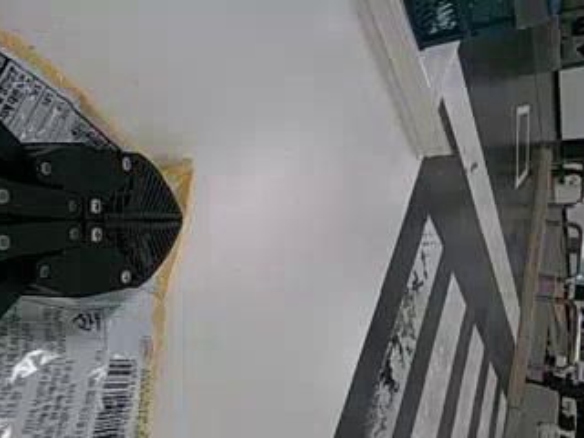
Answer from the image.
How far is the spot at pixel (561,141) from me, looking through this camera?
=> 350.9 in
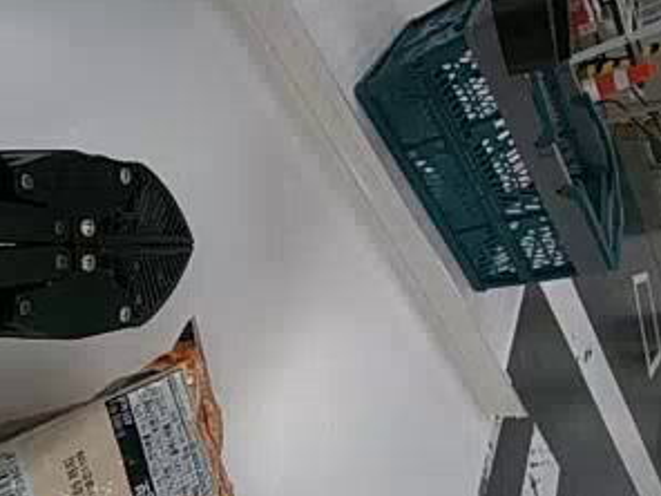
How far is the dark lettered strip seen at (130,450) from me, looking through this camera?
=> 7.6 in
